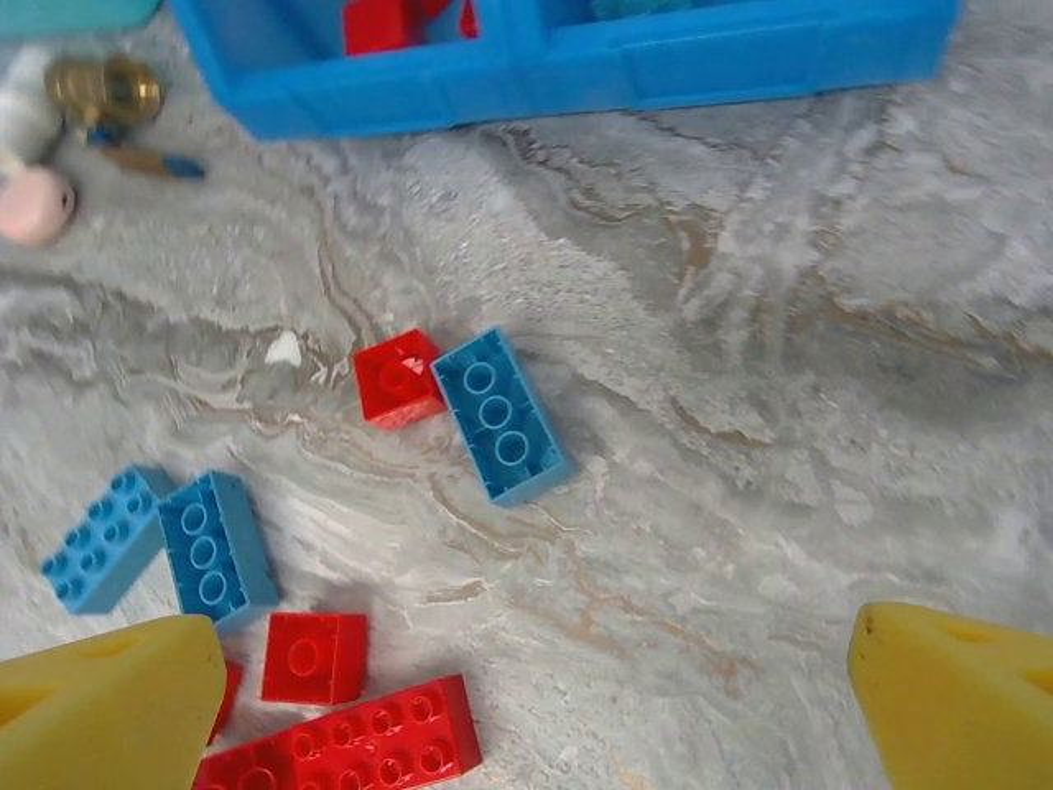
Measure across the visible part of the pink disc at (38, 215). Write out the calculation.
Actual size ≈ 5.0 cm
Opposite edges: (38, 165), (38, 247)
Size in the image = 247 - 165 = 82 px
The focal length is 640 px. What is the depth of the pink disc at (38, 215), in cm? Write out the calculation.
Depth = focal length × actual size / size in the image = 640 × 5.0 / 82 = 39.0 cm
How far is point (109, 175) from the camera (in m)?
0.398
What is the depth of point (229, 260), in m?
0.344
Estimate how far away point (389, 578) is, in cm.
26.3
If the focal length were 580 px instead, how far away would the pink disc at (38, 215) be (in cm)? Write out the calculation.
Depth = focal length × actual size / size in the image = 580 × 5.0 / 82 = 35.4 cm
